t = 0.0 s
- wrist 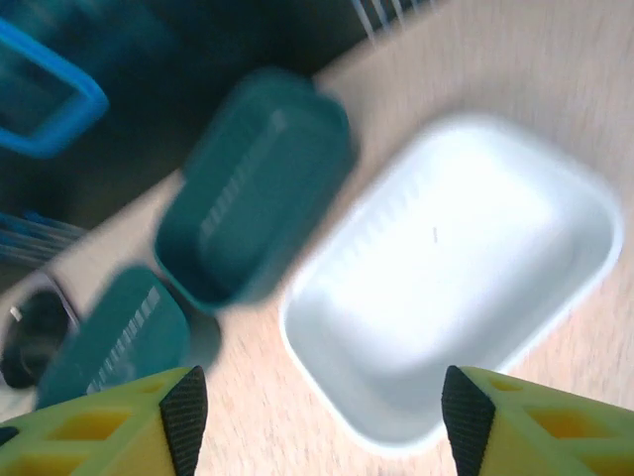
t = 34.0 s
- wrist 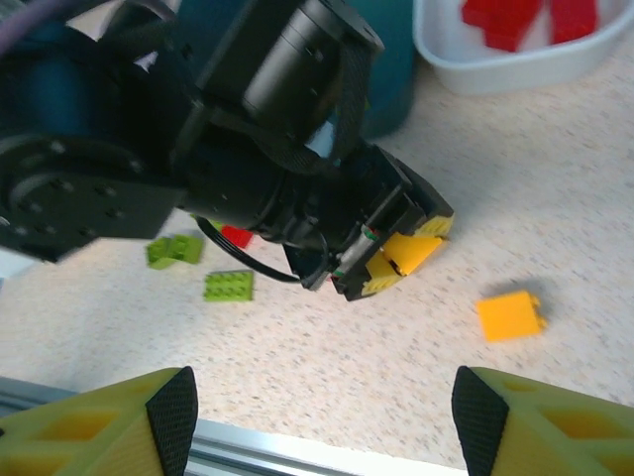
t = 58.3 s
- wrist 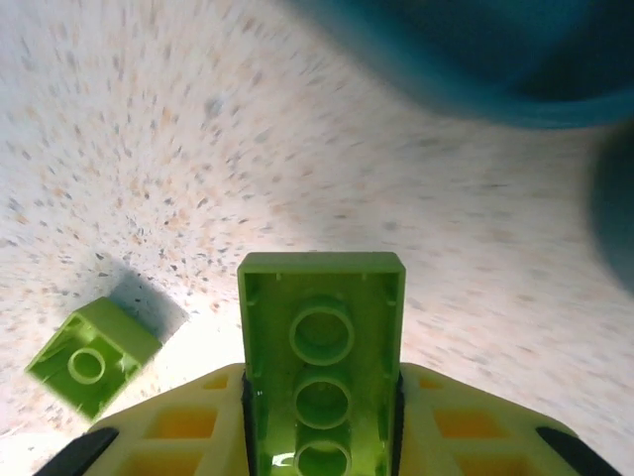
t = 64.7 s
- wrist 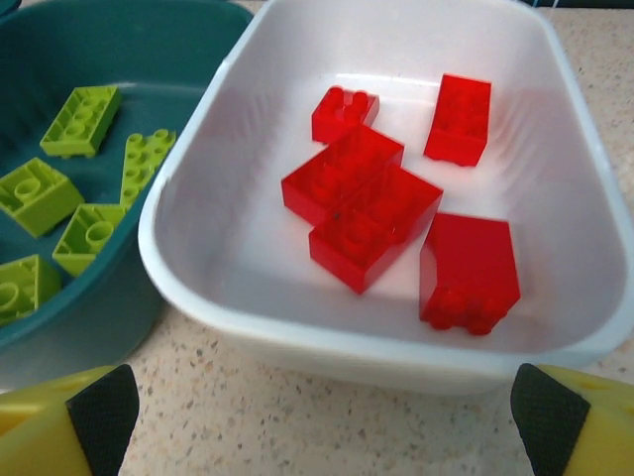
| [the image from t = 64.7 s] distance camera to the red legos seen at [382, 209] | 18.5 centimeters |
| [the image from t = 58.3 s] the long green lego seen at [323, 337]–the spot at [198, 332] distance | 10.0 centimeters |
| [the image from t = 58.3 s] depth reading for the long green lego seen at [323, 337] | 7.8 centimeters |
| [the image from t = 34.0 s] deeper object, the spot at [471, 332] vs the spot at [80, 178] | The spot at [471, 332] |
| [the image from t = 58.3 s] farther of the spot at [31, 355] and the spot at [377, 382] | The spot at [31, 355] |
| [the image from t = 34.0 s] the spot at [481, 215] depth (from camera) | 34.1 centimeters |
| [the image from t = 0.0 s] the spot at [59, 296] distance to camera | 57.3 centimeters |
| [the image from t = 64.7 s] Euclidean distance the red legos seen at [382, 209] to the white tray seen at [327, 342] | 9.6 centimeters |
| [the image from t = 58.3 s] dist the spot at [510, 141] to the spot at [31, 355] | 21.6 centimeters |
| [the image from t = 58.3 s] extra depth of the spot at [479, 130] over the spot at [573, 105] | 6.5 centimeters |
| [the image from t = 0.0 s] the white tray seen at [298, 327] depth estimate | 33.8 centimeters |
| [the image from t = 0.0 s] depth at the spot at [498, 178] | 33.1 centimeters |
